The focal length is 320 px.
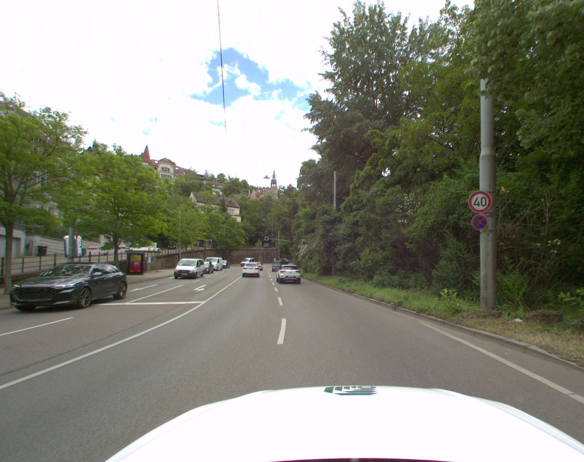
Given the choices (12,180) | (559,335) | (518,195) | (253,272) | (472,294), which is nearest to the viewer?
(559,335)

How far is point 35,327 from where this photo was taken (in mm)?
9856

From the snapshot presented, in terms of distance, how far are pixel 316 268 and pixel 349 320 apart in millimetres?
24178

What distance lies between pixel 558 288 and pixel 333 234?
15878mm

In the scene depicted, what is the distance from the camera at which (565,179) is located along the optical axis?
33.9ft

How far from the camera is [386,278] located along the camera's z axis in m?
14.3

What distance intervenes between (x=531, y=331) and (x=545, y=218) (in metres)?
6.55

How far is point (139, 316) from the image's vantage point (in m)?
11.0

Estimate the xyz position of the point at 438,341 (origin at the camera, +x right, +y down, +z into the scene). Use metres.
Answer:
(2.95, 2.16, 5.77)

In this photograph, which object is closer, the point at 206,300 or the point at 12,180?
the point at 206,300

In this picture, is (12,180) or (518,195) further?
(12,180)

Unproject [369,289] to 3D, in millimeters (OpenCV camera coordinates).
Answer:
(3657, 2660, 14201)

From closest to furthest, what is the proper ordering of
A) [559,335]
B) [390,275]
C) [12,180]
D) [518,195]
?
[559,335] → [518,195] → [390,275] → [12,180]

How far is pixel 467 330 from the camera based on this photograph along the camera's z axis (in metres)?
6.12

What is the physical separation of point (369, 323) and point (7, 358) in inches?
287

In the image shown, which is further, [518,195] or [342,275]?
[342,275]

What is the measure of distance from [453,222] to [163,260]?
44.0 m

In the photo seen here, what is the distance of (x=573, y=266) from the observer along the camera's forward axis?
9170 mm

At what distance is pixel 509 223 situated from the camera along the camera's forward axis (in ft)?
31.4

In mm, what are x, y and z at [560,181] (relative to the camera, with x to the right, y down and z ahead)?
(9789, -1827, 10307)

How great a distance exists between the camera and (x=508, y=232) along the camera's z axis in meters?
8.40

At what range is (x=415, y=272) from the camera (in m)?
14.3

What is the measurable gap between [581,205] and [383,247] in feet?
29.0
